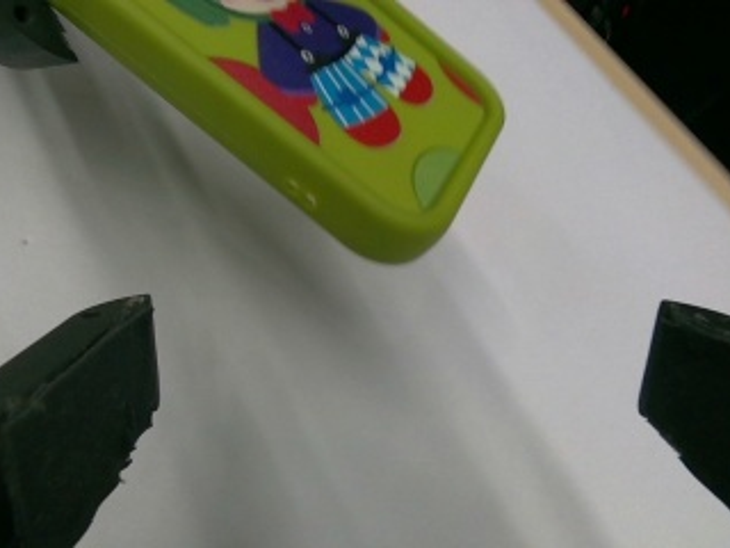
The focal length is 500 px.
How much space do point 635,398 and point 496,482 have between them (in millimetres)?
83

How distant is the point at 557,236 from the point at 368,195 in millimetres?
171

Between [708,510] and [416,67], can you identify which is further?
[708,510]

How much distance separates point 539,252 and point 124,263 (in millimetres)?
176

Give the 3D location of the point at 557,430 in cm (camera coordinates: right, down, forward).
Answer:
(7.1, 5.8, 18.5)

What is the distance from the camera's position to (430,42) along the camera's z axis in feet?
0.450

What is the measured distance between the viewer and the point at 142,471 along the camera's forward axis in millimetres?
128

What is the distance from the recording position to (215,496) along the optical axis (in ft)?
0.432

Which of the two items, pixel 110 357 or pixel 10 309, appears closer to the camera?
pixel 110 357

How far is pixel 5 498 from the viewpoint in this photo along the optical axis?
0.051m

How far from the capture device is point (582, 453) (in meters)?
0.184

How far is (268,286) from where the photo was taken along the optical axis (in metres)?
0.169

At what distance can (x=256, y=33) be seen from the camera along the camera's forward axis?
0.111 m

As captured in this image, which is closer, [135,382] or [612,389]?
[135,382]

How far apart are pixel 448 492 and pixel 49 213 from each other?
154 mm

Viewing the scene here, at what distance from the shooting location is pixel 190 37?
0.335ft

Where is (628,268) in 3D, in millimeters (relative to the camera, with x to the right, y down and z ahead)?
(132, -3, 253)
